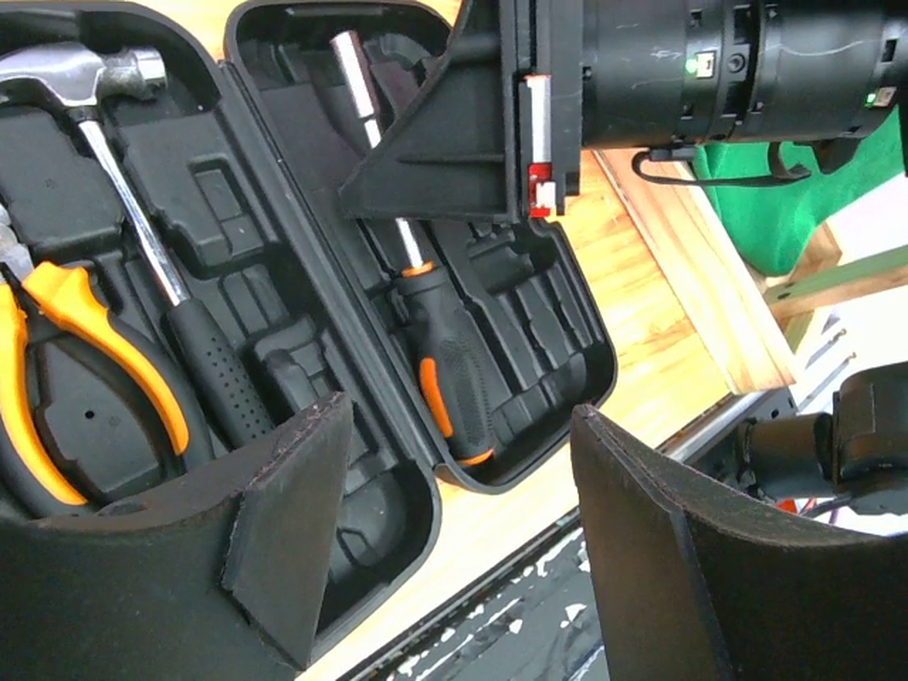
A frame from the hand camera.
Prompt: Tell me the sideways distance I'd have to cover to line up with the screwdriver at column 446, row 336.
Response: left by 0.9 cm

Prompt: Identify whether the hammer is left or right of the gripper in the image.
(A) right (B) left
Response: (B) left

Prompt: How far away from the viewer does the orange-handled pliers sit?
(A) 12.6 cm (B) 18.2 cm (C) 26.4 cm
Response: (B) 18.2 cm

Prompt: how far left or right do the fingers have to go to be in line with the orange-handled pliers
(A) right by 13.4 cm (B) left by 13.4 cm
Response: (B) left by 13.4 cm

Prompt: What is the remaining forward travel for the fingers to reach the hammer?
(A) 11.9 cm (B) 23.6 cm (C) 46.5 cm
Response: (A) 11.9 cm

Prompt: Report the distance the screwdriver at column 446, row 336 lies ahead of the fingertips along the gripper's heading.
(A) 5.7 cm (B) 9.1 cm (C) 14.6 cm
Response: (B) 9.1 cm

